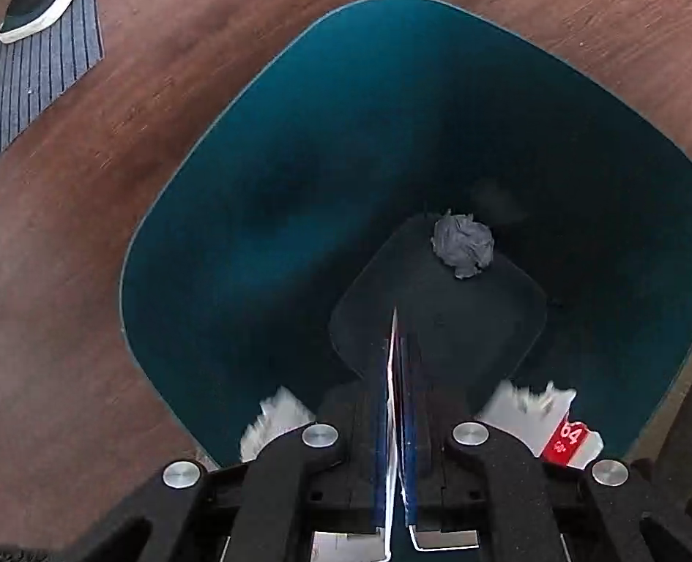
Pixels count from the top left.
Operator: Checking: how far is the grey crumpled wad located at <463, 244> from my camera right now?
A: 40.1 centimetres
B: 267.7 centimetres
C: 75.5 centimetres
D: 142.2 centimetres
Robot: A
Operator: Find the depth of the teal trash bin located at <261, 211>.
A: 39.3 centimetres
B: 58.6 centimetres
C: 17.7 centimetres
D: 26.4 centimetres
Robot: D
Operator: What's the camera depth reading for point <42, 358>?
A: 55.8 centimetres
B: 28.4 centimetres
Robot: A
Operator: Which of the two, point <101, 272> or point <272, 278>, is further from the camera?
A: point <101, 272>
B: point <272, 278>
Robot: A
